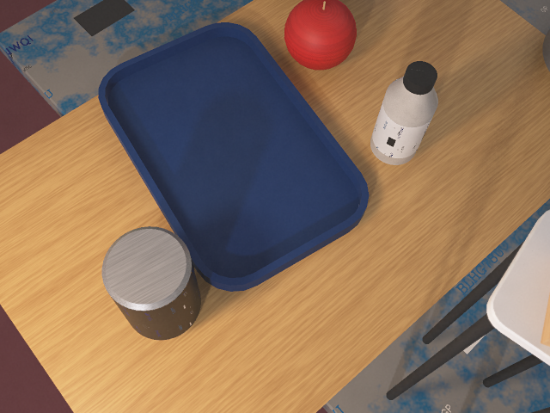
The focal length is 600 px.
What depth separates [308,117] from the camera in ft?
2.234

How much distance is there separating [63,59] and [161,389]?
0.410m

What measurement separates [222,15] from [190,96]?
13.1 cm

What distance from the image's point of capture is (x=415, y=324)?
597 mm

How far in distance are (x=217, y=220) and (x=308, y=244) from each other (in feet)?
0.331

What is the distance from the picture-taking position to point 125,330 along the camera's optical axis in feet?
1.919

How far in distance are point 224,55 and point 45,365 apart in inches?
15.77

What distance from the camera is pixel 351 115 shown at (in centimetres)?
70.2

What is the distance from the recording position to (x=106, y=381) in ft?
1.850

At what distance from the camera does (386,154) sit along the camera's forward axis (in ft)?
2.169

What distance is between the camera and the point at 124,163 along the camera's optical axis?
66.5 centimetres

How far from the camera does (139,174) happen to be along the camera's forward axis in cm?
65.6

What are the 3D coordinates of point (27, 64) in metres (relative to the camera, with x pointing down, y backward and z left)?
(-0.170, -0.720, 0.296)

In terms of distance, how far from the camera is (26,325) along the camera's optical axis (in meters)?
0.584

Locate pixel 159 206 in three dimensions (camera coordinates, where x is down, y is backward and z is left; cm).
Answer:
(0.0, -63.7, 12.2)

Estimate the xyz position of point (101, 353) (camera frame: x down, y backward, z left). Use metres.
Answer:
(0.139, -0.575, 0.165)

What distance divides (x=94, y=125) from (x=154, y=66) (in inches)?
4.01

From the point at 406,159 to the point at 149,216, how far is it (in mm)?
287
